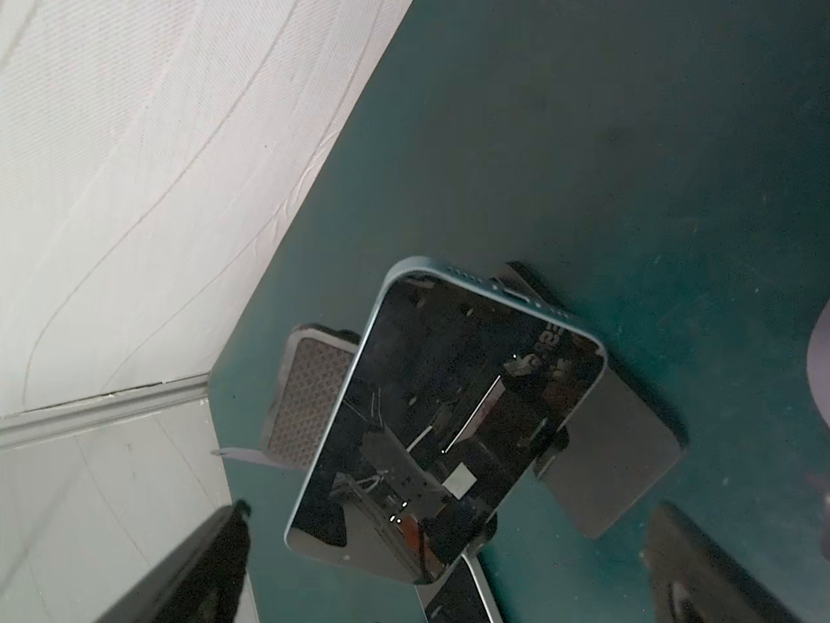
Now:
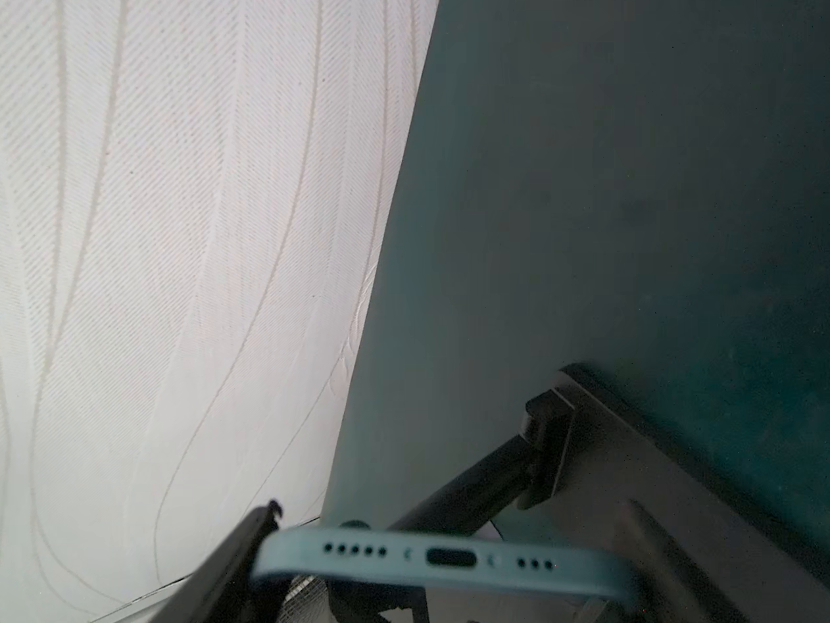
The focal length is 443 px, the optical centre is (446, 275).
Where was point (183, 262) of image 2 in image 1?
[143, 64]
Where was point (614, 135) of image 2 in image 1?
[618, 67]
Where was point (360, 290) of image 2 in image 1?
[314, 154]
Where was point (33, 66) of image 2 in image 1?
out of view
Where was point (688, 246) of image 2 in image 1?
[650, 173]
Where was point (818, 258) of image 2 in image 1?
[738, 200]
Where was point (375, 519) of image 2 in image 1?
[282, 375]
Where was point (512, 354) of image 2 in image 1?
[470, 238]
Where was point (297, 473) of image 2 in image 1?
[198, 325]
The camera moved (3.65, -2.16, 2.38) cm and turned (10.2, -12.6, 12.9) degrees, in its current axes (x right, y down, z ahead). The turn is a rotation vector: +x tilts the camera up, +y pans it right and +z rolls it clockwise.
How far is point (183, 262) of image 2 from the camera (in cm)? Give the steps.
In image 1: (143, 64)
Lens distortion: small, but non-square pixels can throw off triangulation
Depth ≈ 27.8 cm
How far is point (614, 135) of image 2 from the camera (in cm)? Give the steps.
In image 1: (618, 67)
Lens distortion: small, but non-square pixels can throw off triangulation
Depth ≈ 15.8 cm
